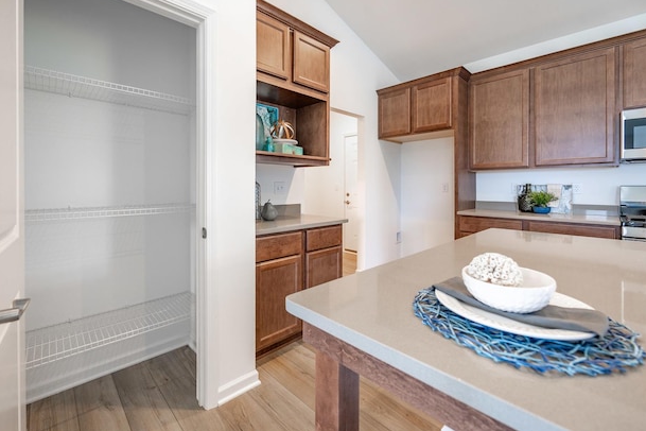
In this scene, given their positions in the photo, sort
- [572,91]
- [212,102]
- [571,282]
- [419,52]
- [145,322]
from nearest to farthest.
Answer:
[571,282] < [212,102] < [145,322] < [572,91] < [419,52]

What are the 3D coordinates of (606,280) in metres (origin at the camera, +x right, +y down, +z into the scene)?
(0.83, 0.19, 0.90)

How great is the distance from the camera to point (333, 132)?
518 cm

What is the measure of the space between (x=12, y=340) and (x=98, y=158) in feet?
4.66

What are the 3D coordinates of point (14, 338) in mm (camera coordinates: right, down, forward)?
(-777, 308, 758)

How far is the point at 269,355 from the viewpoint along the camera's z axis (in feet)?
6.94

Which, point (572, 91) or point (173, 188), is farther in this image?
point (572, 91)

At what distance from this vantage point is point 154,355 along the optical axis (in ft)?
6.88

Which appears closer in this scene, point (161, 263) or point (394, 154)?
point (161, 263)

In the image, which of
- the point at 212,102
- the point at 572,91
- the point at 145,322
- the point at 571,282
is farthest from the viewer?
the point at 572,91

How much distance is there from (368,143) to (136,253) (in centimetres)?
275

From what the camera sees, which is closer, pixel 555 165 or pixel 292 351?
pixel 292 351

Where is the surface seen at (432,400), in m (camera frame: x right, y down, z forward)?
(0.19, 0.31, 0.52)

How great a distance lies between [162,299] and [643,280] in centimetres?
244

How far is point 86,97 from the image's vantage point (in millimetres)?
1776

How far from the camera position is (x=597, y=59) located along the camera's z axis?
8.55 ft

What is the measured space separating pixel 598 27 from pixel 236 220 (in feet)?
12.2

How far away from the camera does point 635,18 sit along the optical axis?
8.87 feet

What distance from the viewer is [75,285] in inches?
70.2

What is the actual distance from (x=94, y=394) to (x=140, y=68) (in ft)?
6.57

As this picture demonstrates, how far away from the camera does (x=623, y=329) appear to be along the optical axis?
1.88 feet

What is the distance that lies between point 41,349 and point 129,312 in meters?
0.44

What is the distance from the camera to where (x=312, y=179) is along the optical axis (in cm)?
558
